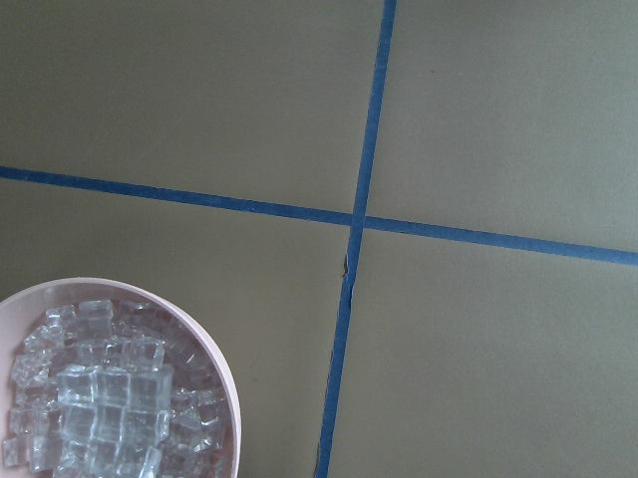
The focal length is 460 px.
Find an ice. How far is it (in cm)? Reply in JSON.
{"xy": [150, 385], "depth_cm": 32.3}
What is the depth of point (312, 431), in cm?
36.8
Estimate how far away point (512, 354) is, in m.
0.363
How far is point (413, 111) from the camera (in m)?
0.383
